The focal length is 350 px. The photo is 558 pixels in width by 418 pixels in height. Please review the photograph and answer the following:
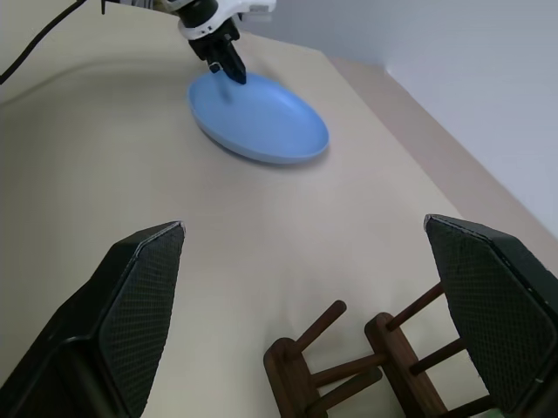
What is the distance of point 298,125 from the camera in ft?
1.624

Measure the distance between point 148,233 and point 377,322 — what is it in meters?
0.266

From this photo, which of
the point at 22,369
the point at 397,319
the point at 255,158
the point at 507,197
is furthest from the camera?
the point at 507,197

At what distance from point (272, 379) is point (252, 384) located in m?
0.015

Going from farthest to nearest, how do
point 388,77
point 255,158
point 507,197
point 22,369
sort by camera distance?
point 388,77, point 507,197, point 255,158, point 22,369

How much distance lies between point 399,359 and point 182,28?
42.2 cm

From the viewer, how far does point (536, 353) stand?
61 mm

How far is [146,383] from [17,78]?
415mm

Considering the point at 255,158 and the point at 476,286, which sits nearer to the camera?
the point at 476,286

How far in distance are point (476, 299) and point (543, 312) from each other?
0.019 metres

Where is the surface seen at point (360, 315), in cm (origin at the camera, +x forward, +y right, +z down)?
(31.5, 7.9, 9.9)

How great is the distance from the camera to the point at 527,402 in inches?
2.52

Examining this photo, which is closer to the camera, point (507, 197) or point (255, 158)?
point (255, 158)

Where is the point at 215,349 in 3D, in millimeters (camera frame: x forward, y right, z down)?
(248, -43, 103)

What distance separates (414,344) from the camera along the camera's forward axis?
312 mm

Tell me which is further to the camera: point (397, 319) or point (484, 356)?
point (397, 319)

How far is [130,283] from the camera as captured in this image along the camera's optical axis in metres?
0.067

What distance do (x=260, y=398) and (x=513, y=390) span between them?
0.202 m

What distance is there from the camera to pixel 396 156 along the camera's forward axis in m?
0.560

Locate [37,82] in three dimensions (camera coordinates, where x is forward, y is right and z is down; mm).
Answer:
(366, -255, -136)

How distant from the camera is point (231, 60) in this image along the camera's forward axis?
44.9cm

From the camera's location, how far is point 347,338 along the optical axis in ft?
0.964

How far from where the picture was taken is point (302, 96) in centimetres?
59.3
